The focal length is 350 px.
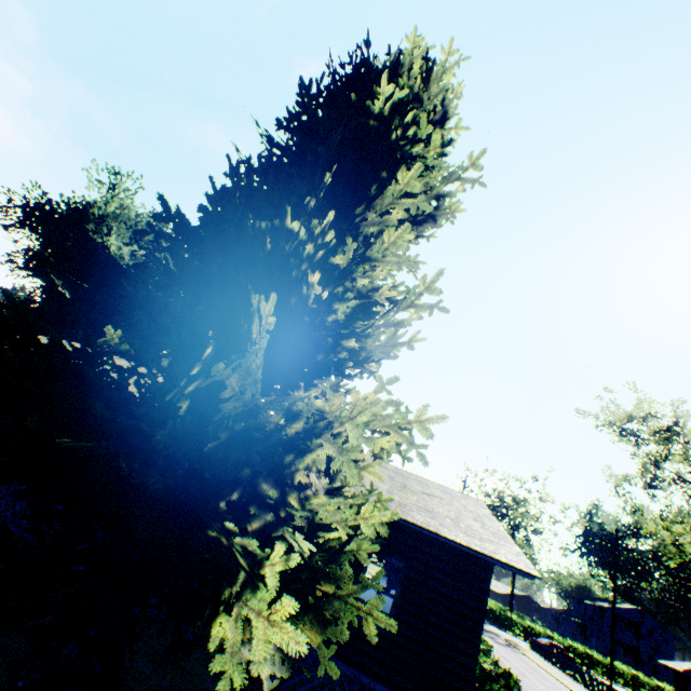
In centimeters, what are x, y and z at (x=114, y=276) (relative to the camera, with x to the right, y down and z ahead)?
(-1899, -565, 2847)

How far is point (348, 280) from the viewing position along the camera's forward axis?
8.24 meters

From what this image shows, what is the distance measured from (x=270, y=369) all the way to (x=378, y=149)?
6.29m

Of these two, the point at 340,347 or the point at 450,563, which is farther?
the point at 450,563

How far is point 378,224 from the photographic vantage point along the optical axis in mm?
8734

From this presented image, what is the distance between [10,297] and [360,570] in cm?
968

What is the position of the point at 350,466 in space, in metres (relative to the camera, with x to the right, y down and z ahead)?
(0.06, 1.57, 4.47)

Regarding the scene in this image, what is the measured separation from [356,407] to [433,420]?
2.47m

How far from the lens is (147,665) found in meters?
6.98

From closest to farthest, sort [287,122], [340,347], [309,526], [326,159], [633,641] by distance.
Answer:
1. [309,526]
2. [340,347]
3. [326,159]
4. [287,122]
5. [633,641]

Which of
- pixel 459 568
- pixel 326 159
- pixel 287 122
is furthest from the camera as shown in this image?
pixel 287 122

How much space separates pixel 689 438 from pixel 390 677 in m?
24.3

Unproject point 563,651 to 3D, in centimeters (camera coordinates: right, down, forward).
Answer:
(2676, 3765, 4250)

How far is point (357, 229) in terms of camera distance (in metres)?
9.61

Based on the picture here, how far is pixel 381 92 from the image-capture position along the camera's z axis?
8.53m

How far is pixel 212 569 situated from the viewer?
501 centimetres

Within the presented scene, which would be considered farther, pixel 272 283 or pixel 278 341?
pixel 278 341

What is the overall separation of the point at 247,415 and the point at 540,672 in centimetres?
3773

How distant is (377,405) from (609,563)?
3737 inches

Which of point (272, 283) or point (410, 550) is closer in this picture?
point (272, 283)

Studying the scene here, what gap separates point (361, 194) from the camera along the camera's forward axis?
31.4ft

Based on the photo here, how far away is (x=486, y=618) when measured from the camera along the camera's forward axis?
56.2 meters

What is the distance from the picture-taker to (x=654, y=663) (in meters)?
54.7
